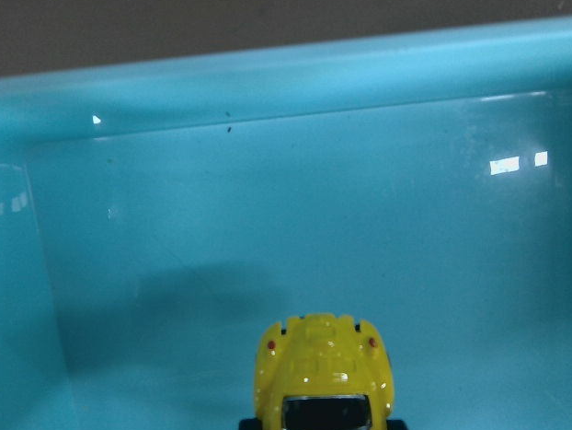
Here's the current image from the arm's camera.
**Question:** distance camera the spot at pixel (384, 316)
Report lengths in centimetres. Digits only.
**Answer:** 21.5

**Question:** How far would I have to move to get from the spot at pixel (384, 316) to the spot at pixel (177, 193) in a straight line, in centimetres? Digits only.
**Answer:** 12.0

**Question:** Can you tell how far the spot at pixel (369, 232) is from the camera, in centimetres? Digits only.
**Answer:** 20.9

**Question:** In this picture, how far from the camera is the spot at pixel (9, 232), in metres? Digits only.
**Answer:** 0.192

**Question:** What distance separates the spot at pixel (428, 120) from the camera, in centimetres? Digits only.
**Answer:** 20.1

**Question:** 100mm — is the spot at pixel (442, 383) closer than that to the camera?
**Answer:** no

